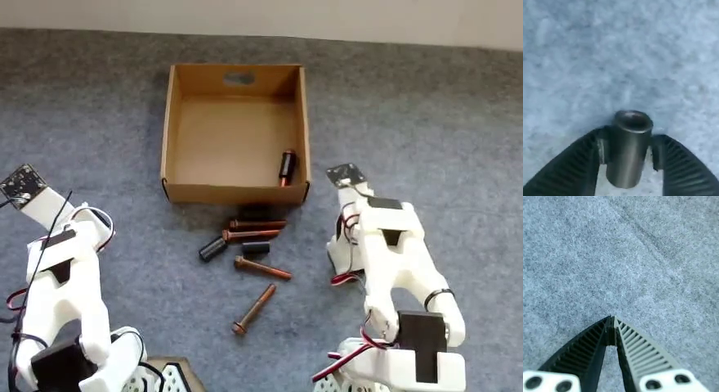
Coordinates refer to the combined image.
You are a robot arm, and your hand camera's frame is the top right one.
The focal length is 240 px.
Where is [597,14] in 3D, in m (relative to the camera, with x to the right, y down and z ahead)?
(-0.010, -0.035, 0.099)

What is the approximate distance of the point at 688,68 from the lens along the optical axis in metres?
0.10

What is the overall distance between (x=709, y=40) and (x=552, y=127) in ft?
0.29

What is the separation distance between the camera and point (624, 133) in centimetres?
10.6

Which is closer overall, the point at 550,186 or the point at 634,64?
the point at 550,186

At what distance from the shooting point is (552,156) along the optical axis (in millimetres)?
140

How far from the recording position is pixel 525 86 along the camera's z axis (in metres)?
0.12

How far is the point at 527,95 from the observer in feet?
0.41

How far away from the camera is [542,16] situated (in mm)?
103

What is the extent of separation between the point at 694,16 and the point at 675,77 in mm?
28

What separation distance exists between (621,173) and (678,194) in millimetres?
40

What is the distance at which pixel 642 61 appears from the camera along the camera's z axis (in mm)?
106

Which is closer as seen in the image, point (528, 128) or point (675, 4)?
point (675, 4)

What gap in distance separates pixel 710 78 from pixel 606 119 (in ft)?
0.18

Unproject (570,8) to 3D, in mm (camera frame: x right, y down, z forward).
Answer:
(-21, -37, 100)

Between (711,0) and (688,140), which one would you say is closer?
(711,0)

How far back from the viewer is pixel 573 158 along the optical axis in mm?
100

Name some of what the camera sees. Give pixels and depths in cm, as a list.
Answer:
- black sleeve (626, 158): 11.1 cm
